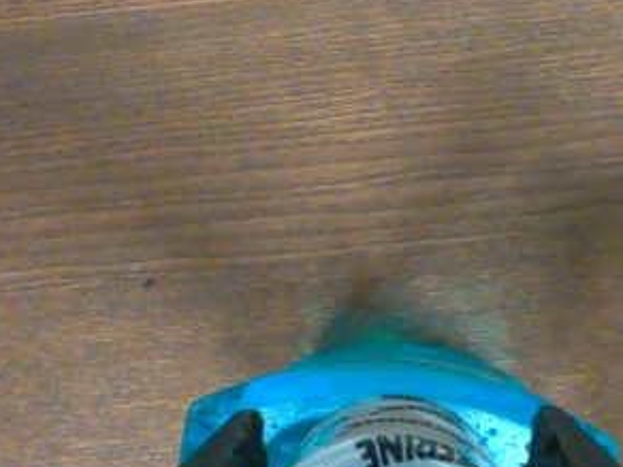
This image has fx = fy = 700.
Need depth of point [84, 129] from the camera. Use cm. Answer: That's 27.8 centimetres.
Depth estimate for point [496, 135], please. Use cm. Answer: Roughly 25.2 centimetres from the viewpoint.
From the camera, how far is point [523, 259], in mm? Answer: Roughly 244 millimetres.
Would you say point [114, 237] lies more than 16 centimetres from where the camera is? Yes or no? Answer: yes
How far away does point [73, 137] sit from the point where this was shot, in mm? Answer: Point [73, 137] sits about 278 millimetres away.
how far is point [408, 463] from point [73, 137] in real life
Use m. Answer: Straight line: 0.235 metres.
